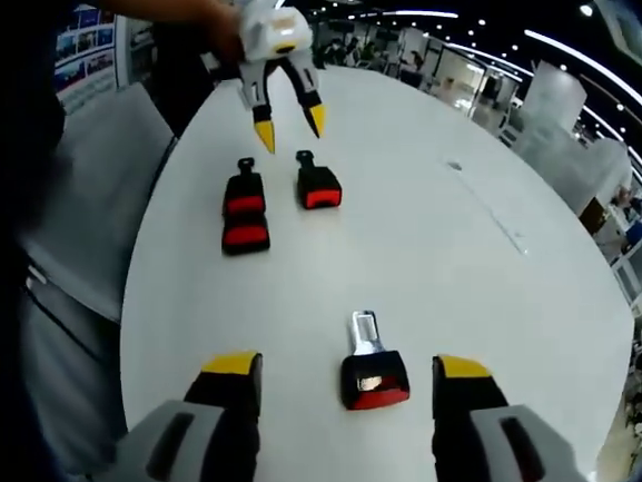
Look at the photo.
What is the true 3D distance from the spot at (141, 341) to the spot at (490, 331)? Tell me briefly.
~0.38m
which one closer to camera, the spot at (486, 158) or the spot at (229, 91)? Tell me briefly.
The spot at (486, 158) is closest.
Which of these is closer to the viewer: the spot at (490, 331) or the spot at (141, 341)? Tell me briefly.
The spot at (141, 341), it seems.
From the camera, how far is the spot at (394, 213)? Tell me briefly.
Roughly 0.32m from the viewpoint.
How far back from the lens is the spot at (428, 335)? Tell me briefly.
Around 0.20m.
